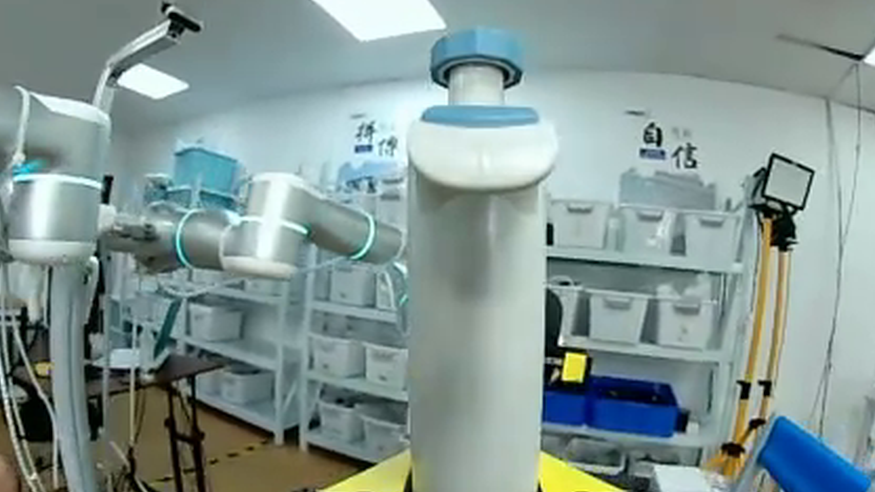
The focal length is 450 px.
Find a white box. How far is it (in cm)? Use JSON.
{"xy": [615, 312], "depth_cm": 192.5}
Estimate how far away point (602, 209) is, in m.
2.001
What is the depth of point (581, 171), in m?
2.579
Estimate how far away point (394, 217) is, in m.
2.367
